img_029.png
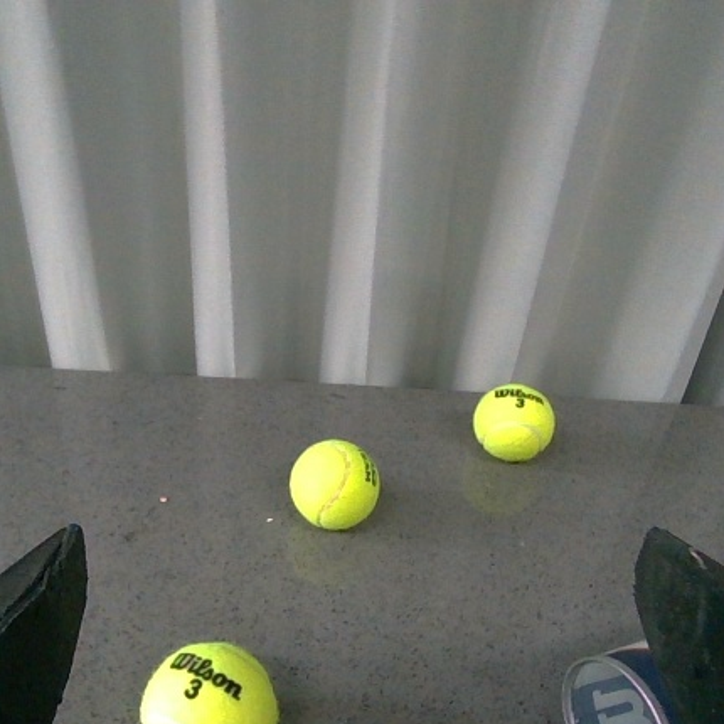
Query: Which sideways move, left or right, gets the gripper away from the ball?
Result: Right
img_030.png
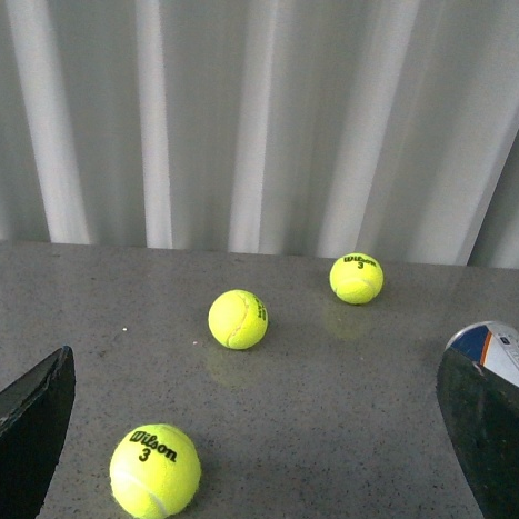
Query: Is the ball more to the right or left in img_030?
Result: Left
